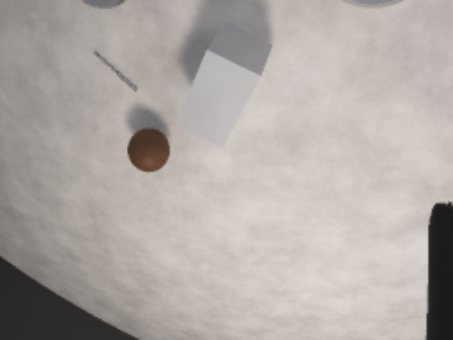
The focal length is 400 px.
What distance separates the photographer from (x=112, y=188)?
0.573 metres

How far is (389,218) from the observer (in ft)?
1.590

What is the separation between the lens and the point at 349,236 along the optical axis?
0.525 m

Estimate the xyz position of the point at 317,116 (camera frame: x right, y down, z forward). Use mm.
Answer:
(93, -56, 404)

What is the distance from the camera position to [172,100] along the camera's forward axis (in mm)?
437

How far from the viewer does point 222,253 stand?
2.033 feet

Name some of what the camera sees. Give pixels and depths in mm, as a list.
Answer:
- ball (149, 149): 438 mm

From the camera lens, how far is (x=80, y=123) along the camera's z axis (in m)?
0.499

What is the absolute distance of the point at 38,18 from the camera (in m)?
0.408

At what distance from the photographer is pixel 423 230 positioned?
0.488 metres
